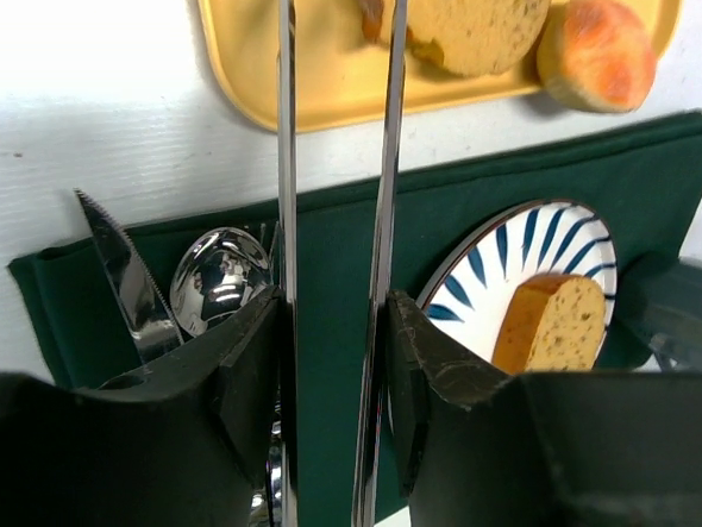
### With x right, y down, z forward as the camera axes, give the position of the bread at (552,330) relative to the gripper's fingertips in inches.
[5.2, 1.4, 5.6]

